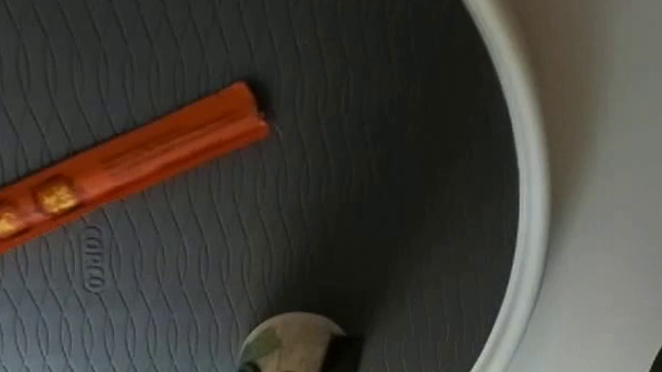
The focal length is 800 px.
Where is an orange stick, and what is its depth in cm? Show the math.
Position in the image: (212, 126)
Edges: (17, 182), (40, 234)
Span in the image = √((40 − 17)² + (234 − 182)²) = 57 px
Actual span ≈ 2.5 cm
Distance = focal length × actual span / span in the image = 800 × 2.5 / 57 = 35.1 cm
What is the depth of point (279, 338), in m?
0.402
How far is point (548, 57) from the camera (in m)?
0.392
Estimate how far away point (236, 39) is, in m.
0.344
